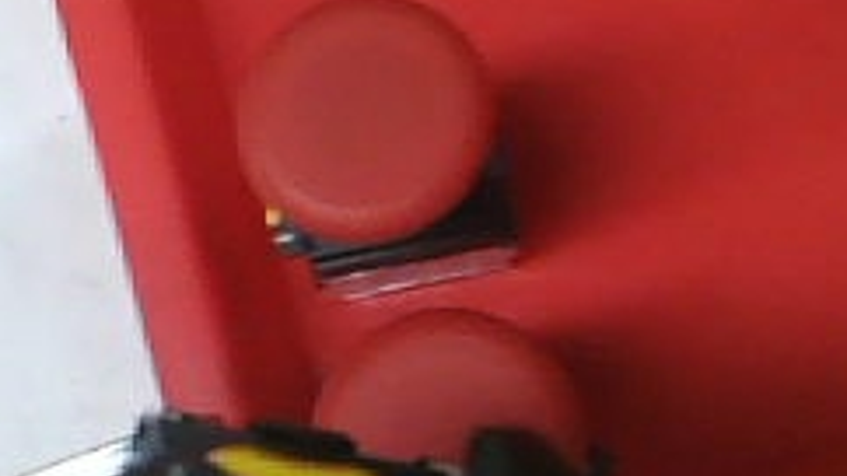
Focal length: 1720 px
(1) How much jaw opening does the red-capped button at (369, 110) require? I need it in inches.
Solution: 1.4 in
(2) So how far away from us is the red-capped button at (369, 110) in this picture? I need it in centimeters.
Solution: 25.4 cm
